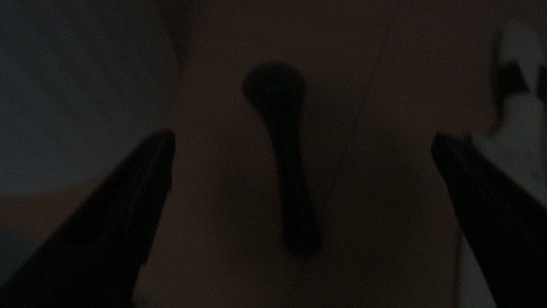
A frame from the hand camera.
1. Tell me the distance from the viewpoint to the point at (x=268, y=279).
222 mm
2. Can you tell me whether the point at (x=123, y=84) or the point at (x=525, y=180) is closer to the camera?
the point at (x=123, y=84)
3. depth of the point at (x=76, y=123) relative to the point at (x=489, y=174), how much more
93 mm
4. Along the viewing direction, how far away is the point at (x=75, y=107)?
187 mm
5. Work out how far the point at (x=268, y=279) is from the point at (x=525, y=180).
200 mm
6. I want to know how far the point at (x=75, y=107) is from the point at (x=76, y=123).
11 mm
